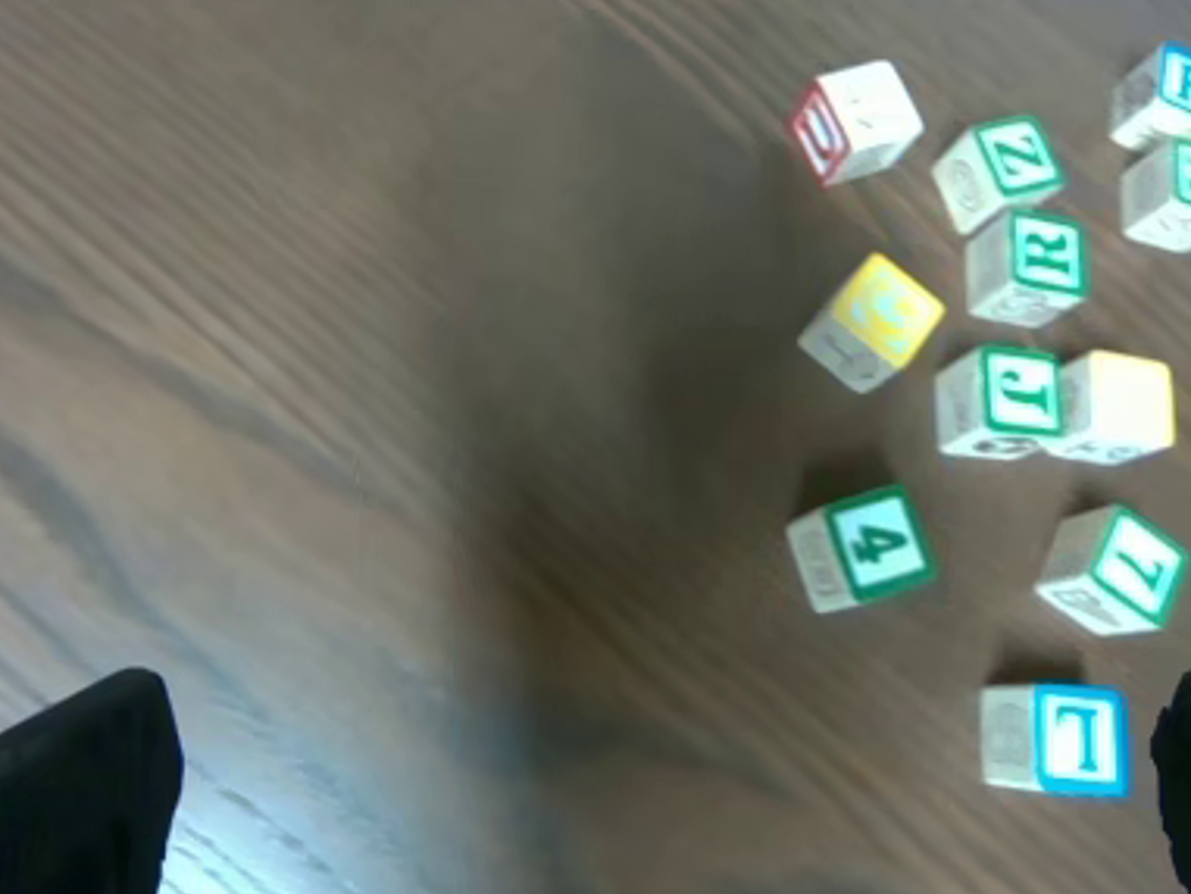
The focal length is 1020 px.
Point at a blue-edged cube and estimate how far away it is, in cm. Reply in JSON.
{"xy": [1170, 95], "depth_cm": 39.2}
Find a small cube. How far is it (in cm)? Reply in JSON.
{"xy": [858, 539], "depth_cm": 30.5}
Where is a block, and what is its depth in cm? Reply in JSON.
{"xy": [858, 123], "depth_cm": 35.0}
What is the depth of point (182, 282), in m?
0.309
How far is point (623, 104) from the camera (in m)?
0.366
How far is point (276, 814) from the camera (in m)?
0.273
